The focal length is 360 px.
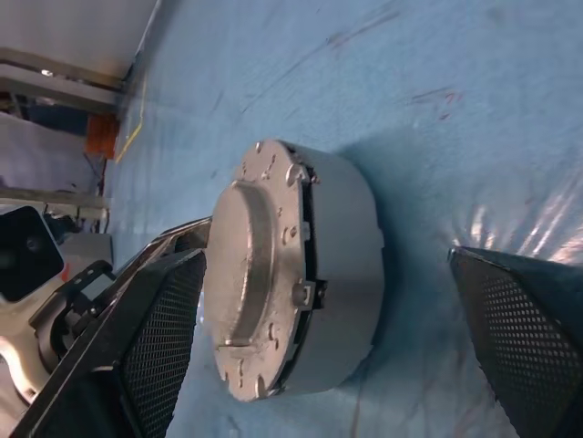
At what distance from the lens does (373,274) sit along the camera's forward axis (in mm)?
106

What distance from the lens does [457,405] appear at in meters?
0.10

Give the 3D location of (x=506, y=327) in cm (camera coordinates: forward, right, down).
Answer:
(7.3, 4.5, 2.2)

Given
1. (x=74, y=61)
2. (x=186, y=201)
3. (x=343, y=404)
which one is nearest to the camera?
(x=343, y=404)

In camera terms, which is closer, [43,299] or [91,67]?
[43,299]

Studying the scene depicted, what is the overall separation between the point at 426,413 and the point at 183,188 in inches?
11.82

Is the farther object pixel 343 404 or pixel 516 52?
pixel 343 404

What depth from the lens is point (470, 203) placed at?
0.333 feet

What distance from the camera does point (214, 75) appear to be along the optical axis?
30.9 centimetres

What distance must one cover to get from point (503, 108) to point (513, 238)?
0.116 ft

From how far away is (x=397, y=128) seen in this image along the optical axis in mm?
127

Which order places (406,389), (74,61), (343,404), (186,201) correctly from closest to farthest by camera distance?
(406,389)
(343,404)
(186,201)
(74,61)

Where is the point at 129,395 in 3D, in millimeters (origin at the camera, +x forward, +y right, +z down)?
(61, -27, 30)

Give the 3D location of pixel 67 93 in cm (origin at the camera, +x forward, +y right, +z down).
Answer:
(83.6, -51.7, -29.9)

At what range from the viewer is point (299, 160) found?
112mm

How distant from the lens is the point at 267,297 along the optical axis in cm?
10.9

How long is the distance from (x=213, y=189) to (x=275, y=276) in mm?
189

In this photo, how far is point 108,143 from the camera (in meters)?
0.94

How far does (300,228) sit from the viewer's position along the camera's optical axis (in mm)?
100

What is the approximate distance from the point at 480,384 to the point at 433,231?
4.4 centimetres

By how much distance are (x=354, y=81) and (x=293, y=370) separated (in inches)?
4.51

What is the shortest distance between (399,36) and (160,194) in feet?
1.21

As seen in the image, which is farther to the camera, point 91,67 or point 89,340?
point 91,67
